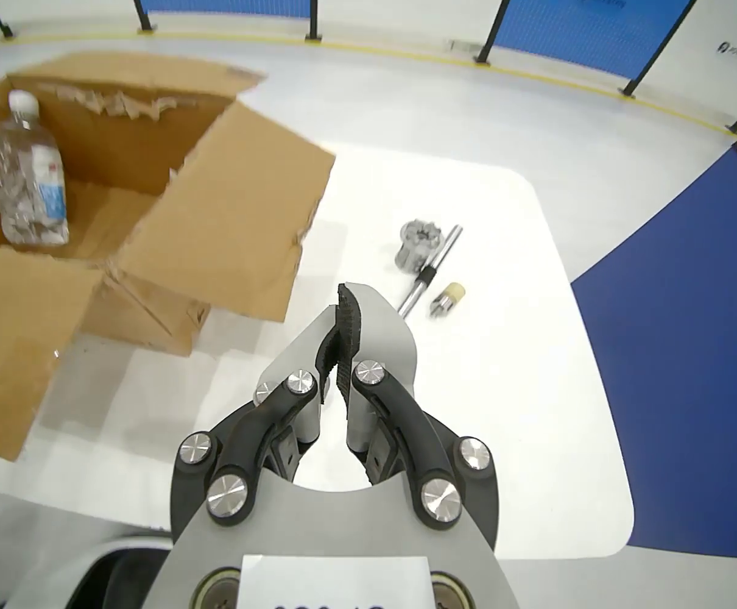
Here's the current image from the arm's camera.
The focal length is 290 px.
[request] Not the pixel distance, the real one: how far is the surface at (607, 35) from the surface at (581, 416)? Roughly is fine.
[reply] Estimated: 3355 mm.
[request] Tell me which of the surface at (151, 166) and the surface at (97, 477) sits nearer to the lens.
[reply] The nearer one is the surface at (97, 477).
[request] Is the surface at (422, 197) farther from the camera than the surface at (607, 35), or is it the other way around?
[reply] That would be the surface at (607, 35).
